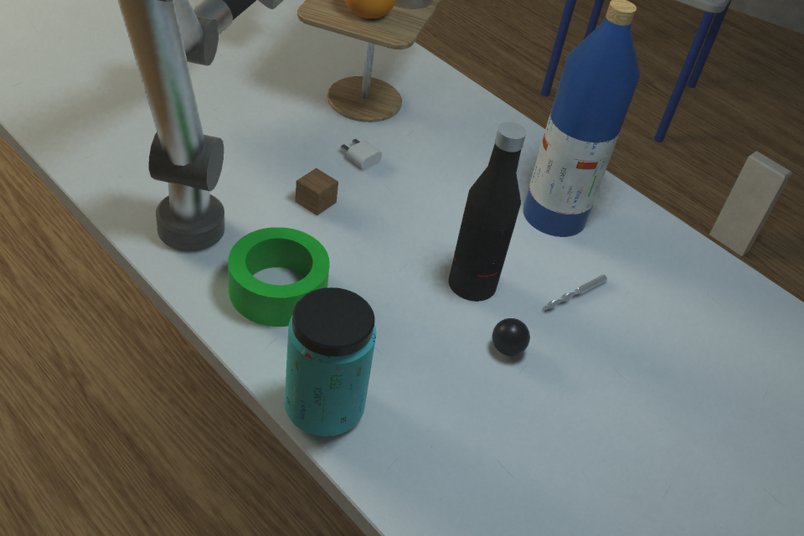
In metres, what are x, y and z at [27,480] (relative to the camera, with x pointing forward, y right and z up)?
(1.622, -0.692, -0.392)

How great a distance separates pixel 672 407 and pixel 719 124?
203.2cm

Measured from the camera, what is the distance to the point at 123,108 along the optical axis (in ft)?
4.078

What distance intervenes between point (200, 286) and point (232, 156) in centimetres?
24.9

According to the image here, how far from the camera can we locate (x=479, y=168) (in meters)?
1.247

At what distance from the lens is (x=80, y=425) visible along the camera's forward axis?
1.719m

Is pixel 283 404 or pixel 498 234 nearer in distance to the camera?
pixel 283 404

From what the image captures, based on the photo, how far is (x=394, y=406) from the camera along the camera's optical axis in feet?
3.062

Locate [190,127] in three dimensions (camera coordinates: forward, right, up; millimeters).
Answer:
(929, -224, 148)

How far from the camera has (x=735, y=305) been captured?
3.647 feet

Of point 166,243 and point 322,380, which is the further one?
point 166,243

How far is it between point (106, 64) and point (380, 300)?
0.606 metres

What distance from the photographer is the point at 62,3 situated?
142.0 centimetres

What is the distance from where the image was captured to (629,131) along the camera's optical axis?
2.690 m

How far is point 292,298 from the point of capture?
0.964 metres

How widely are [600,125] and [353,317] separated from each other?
412 mm

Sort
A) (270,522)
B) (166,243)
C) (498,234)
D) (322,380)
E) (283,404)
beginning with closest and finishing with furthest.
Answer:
(322,380) → (283,404) → (498,234) → (166,243) → (270,522)
